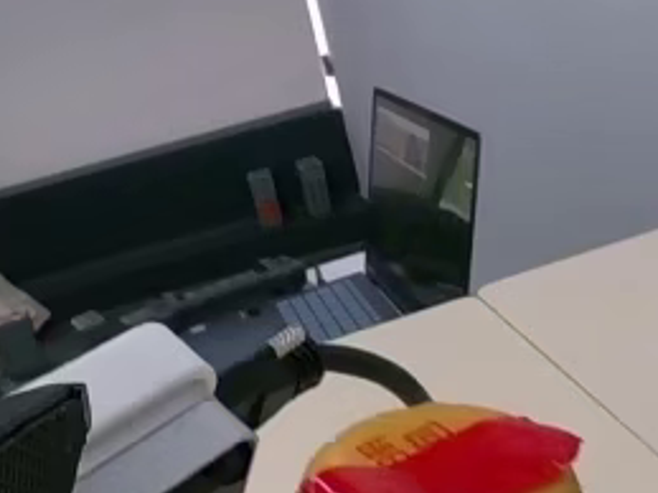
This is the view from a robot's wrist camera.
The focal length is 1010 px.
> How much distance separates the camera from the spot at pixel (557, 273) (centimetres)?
Approx. 75.6 cm
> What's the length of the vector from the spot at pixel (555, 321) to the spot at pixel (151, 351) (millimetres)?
Approx. 534 mm
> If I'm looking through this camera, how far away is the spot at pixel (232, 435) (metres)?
Approx. 0.172 m
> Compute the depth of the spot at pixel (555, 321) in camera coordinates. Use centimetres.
Approx. 67.8 cm
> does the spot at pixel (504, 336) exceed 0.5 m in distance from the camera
Yes
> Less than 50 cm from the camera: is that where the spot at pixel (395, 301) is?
No
